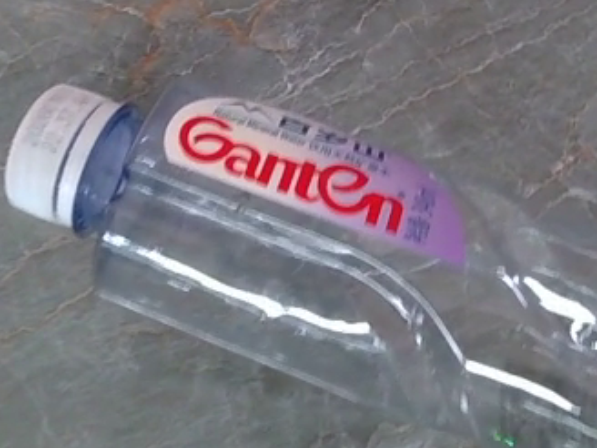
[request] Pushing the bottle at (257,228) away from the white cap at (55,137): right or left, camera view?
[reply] right
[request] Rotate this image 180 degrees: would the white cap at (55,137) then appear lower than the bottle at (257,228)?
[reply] yes
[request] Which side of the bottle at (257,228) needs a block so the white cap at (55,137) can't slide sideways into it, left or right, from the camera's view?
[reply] left
